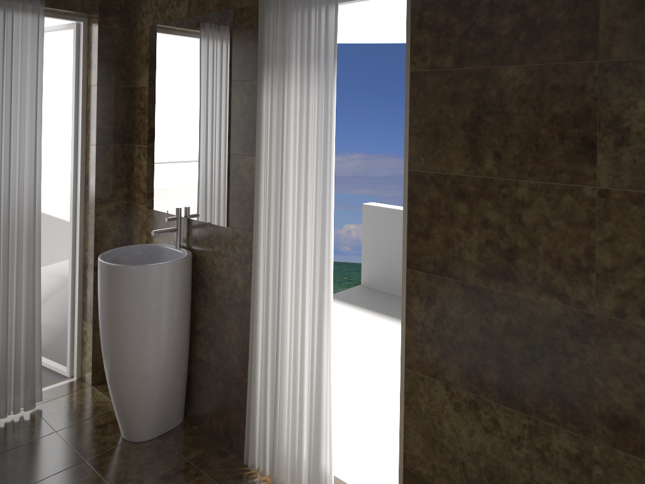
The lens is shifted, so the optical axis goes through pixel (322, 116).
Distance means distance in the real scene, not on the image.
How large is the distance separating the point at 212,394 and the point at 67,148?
171 cm

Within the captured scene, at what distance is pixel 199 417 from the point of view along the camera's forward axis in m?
2.82

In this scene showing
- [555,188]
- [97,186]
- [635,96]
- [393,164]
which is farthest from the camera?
[393,164]

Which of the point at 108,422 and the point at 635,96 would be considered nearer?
the point at 635,96

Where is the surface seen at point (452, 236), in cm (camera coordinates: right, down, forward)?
(44, 40, 185)

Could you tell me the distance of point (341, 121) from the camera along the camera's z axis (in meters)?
16.8

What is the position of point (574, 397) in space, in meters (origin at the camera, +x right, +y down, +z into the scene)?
(0.73, 0.81, 1.57)

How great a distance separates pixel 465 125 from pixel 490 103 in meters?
0.12

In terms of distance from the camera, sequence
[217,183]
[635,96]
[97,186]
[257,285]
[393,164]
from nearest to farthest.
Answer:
[635,96] → [257,285] → [217,183] → [97,186] → [393,164]

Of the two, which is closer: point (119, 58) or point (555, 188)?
point (555, 188)

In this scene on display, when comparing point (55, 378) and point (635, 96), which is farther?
point (55, 378)

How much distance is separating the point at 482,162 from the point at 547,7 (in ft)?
1.71

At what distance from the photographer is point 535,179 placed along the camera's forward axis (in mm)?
1660

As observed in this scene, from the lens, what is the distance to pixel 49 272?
3484 millimetres

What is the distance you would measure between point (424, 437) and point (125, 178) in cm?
228

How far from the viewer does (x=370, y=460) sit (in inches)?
103

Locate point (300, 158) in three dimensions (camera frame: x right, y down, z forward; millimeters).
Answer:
(-94, 176, 2296)

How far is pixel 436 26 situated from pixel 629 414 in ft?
4.18

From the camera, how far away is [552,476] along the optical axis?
1612 millimetres

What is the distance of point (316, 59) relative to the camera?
226 cm

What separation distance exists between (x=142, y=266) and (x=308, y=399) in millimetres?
974

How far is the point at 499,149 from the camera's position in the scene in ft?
5.70

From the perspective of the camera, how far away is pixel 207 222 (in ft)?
9.14
